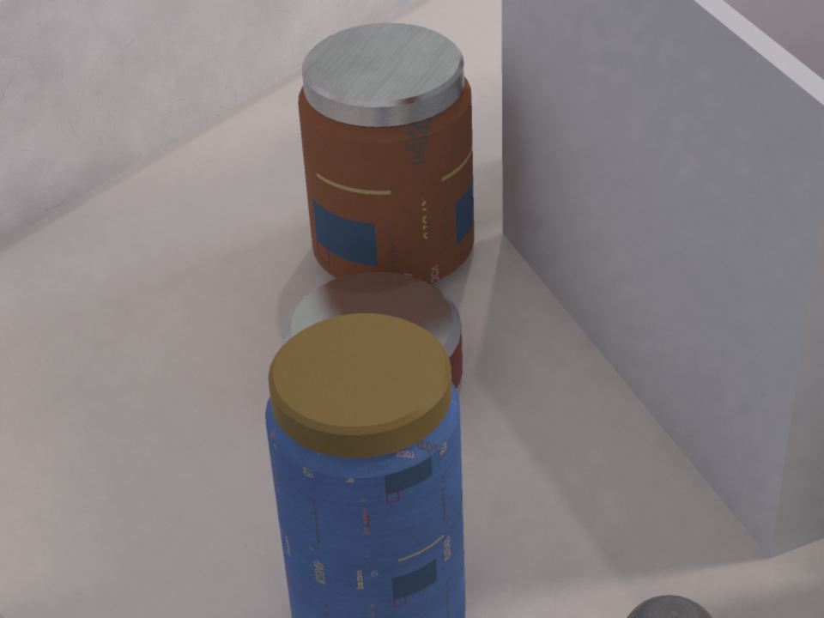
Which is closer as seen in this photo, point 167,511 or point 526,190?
point 167,511

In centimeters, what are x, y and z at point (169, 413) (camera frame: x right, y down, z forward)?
(-11.6, 5.0, 75.6)

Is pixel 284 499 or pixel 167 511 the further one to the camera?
pixel 167 511

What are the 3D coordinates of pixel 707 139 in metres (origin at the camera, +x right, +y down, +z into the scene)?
(0.116, -0.066, 0.619)

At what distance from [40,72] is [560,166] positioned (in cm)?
28.8

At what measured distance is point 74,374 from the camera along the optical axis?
0.78m

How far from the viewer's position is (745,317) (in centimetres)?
63.1

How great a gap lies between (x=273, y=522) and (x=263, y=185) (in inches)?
10.38

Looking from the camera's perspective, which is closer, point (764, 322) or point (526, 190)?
point (764, 322)

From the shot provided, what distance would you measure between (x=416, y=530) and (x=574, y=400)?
0.20 metres

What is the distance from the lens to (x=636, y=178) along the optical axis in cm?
68.7

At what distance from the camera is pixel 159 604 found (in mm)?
664

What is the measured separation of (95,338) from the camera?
802 millimetres

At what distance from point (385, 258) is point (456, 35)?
10.91 inches

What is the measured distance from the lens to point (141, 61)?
35.26 inches

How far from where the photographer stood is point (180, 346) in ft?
2.61

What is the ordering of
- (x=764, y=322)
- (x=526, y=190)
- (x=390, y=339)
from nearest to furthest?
(x=390, y=339) → (x=764, y=322) → (x=526, y=190)

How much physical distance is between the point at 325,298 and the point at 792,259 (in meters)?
0.26

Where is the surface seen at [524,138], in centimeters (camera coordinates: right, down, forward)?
(5.7, -8.5, 79.1)

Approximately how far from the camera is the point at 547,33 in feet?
2.40

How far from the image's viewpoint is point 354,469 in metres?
0.55

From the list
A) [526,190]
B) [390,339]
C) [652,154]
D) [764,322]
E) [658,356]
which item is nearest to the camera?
[390,339]

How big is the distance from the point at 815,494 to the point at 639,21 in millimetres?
209
